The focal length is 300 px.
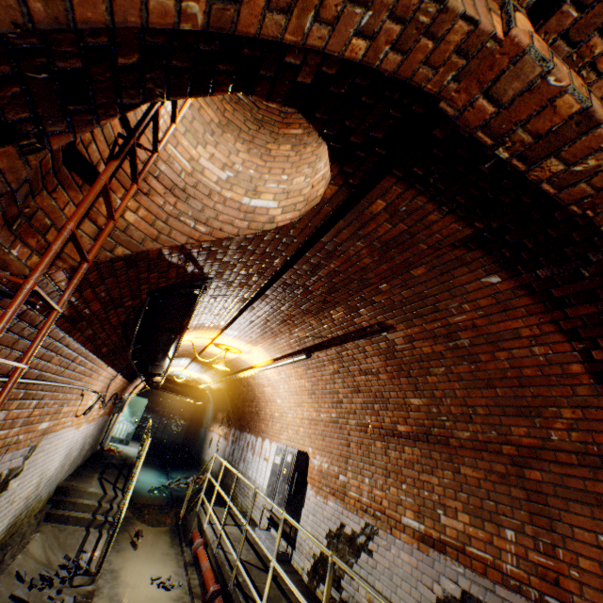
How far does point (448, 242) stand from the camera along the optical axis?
234 cm

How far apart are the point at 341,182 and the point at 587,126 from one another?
50.6 inches

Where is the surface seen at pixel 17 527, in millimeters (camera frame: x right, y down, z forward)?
(-4479, 3558, 4754)

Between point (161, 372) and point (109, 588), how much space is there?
12.4 ft

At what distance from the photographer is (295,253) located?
3.21m

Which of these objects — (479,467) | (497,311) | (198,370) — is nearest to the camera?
(497,311)

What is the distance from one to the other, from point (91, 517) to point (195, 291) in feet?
20.2

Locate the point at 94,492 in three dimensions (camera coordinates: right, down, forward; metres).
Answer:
(-4.65, 4.29, 6.79)

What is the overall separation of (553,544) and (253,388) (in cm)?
830

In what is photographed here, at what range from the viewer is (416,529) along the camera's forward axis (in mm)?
3709

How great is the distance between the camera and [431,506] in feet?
11.9

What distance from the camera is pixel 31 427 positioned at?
340cm

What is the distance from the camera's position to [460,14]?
1.04 m

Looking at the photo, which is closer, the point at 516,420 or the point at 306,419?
the point at 516,420

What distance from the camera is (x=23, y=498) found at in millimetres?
4383

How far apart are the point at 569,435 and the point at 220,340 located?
6197 mm

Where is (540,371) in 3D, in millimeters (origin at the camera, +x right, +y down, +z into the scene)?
(2081, 612, 2627)

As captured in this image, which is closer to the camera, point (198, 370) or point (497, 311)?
point (497, 311)

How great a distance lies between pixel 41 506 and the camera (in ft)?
19.3

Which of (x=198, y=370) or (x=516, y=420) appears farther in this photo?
(x=198, y=370)

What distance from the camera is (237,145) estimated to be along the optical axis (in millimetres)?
3145

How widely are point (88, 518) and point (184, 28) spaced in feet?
28.2

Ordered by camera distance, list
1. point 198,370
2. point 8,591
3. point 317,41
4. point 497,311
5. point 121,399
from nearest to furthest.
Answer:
point 317,41 < point 497,311 < point 8,591 < point 121,399 < point 198,370
